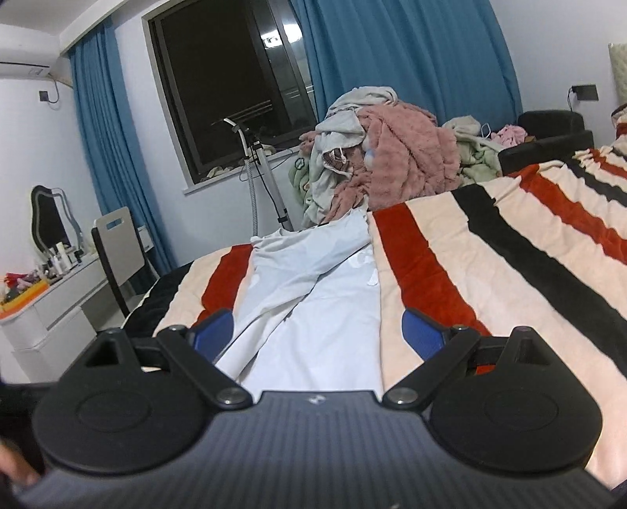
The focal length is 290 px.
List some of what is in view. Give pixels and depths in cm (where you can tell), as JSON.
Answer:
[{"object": "striped blanket", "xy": [490, 266], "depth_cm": 42.6}, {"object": "white dresser", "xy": [51, 309]}, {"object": "garment steamer pole", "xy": [267, 174], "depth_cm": 148.8}, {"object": "chair", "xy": [118, 251], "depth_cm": 121.7}]

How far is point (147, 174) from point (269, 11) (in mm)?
1449

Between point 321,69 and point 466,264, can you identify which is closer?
point 466,264

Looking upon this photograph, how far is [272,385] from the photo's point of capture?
0.31m

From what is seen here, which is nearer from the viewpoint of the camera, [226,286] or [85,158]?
[226,286]

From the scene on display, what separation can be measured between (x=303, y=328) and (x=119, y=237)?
4.338 ft

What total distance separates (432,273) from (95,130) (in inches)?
89.11

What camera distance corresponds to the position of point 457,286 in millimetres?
411

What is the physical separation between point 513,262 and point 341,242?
0.36 m

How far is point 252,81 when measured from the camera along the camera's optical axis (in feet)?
5.65

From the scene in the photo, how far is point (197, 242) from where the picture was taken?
1.96 m

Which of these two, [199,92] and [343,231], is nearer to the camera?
[343,231]

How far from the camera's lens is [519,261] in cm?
40.3

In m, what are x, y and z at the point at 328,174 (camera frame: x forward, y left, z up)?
(1.340, -0.049, 0.325)

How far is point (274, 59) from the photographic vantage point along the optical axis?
167.0 cm

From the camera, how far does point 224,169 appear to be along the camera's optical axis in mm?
1872

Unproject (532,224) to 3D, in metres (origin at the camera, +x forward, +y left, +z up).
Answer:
(0.477, -0.436, 0.040)

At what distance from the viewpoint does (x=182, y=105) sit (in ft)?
5.68
